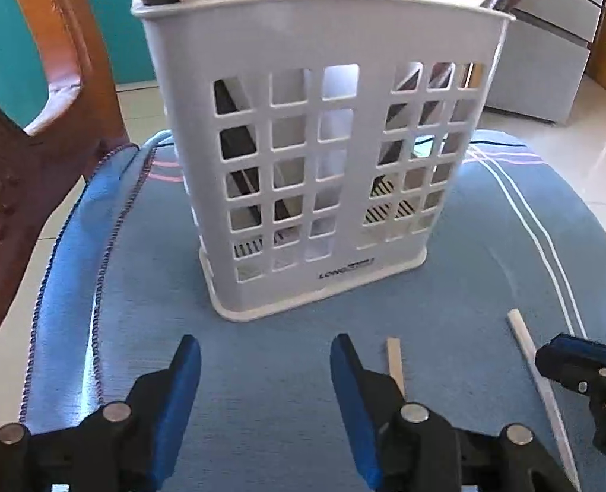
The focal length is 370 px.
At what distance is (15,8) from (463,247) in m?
1.268

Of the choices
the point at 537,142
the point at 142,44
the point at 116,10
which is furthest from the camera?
the point at 537,142

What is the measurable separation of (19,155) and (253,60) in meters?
0.118

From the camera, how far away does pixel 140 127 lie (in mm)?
1101

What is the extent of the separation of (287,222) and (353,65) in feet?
0.223

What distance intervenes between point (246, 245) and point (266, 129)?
5.6 centimetres

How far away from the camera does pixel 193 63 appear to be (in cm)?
8.6

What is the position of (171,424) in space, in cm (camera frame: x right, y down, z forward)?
(-3.1, 4.3, 7.7)

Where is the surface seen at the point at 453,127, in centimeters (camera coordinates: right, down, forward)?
(6.7, -5.2, 14.4)

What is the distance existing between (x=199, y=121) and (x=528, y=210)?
0.255 m

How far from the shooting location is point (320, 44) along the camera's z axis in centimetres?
9.5

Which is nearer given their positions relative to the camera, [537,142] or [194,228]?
[194,228]

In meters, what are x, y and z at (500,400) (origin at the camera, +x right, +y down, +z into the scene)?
(0.106, 0.079, 0.158)

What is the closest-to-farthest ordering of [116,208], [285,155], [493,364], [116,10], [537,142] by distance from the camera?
[285,155]
[493,364]
[116,208]
[116,10]
[537,142]

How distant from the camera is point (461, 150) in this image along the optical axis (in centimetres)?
15.8

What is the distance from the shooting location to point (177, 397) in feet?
0.276

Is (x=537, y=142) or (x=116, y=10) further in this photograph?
(x=537, y=142)

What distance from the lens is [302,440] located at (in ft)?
0.478

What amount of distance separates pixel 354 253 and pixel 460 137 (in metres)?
0.078

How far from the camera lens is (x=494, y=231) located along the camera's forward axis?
234mm

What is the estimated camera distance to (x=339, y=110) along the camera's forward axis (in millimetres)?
117

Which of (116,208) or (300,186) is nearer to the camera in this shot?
(300,186)

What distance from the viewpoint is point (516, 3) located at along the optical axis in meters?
0.103
